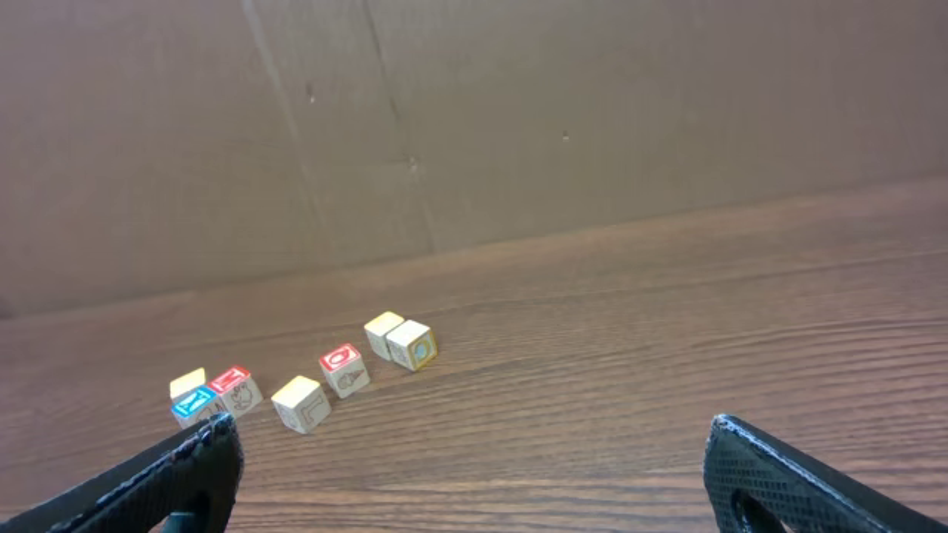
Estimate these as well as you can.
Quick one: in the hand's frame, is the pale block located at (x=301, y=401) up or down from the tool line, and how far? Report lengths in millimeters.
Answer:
Down 185 mm.
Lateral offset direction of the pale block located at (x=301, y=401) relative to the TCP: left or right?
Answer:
Left.
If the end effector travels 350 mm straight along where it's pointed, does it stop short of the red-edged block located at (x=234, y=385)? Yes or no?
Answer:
No.
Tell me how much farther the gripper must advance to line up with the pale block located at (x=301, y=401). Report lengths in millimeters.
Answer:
Around 226 mm.
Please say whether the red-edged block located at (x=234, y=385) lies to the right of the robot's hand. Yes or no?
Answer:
No.
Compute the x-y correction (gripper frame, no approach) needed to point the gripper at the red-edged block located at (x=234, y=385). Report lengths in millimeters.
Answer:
Left 207 mm, down 199 mm.
